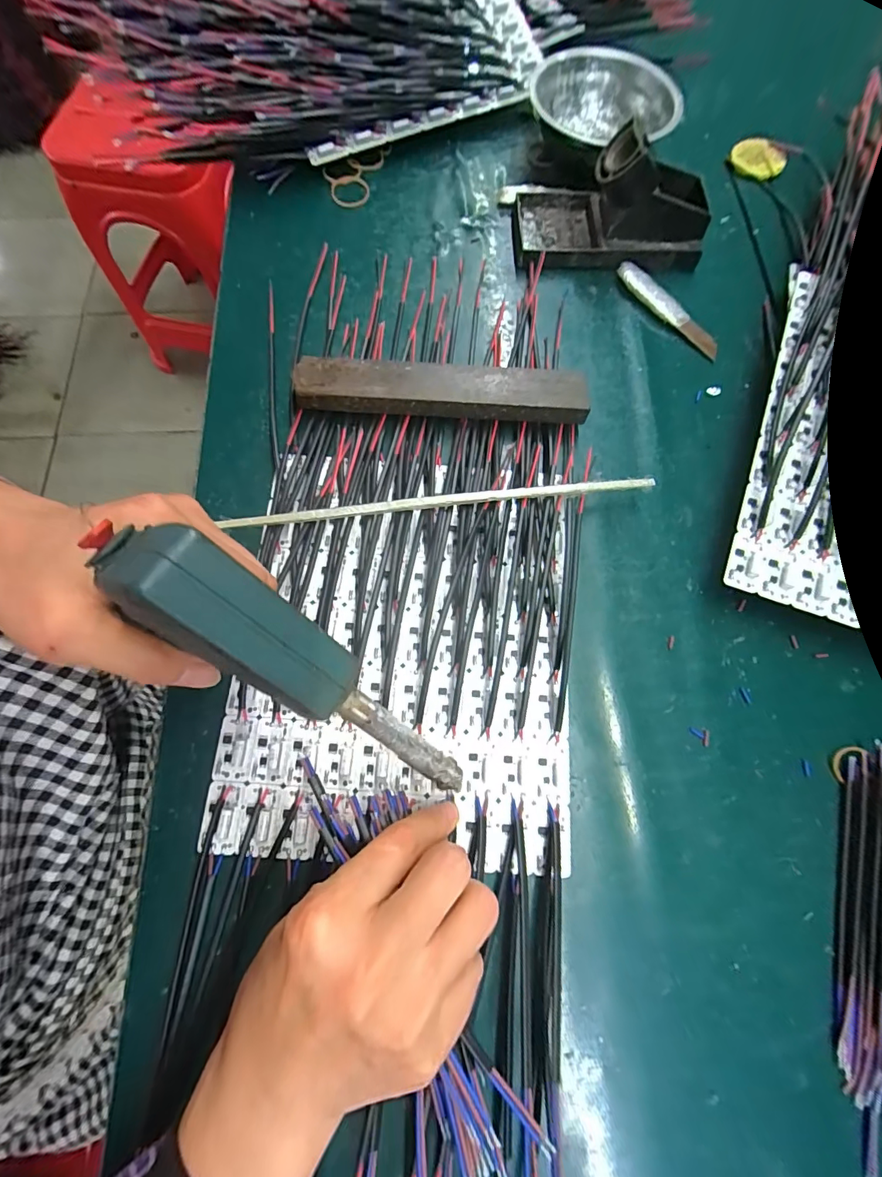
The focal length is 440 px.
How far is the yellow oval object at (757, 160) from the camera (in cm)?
40.3
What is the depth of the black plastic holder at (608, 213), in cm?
34.9
